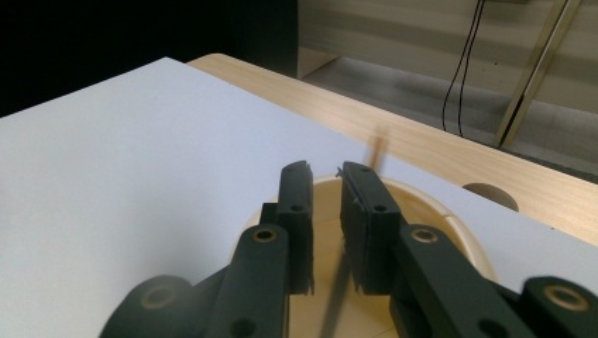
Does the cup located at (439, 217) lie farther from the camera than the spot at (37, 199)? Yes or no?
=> no
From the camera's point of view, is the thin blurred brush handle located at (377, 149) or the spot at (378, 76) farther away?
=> the spot at (378, 76)
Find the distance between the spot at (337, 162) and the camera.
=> 30.2 centimeters
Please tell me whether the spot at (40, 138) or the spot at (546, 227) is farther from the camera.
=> the spot at (40, 138)
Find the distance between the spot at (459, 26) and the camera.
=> 116.8 centimeters
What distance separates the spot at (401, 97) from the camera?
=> 167.6 centimeters
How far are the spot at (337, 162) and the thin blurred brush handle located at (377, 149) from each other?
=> 4.6 centimeters
